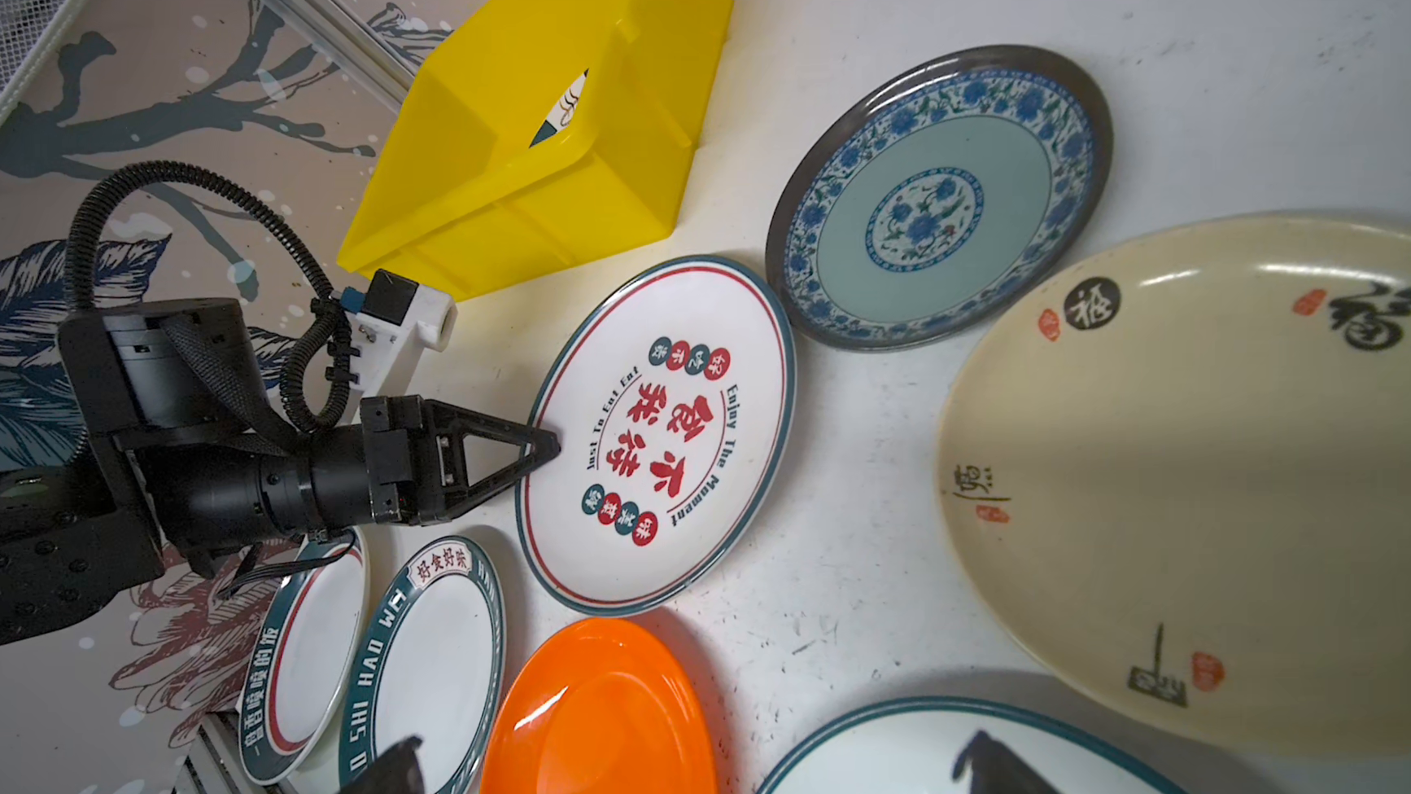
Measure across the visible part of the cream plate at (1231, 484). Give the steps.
Physical size ≈ 15.2 cm
Edges: (1207, 221), (1207, 743)
Apparent size = 743 − 221 = 522 px
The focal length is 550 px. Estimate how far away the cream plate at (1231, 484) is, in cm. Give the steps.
Depth = focal length × physical size ÷ apparent size = 550 × 15.2 ÷ 522 = 16.0 cm
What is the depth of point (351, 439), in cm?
31.3
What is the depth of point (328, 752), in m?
0.42
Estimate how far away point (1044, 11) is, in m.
0.27
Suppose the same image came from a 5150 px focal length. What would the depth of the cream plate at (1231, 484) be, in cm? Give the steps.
Depth = focal length × physical size ÷ apparent size = 5150 × 15.2 ÷ 522 = 150.0 cm
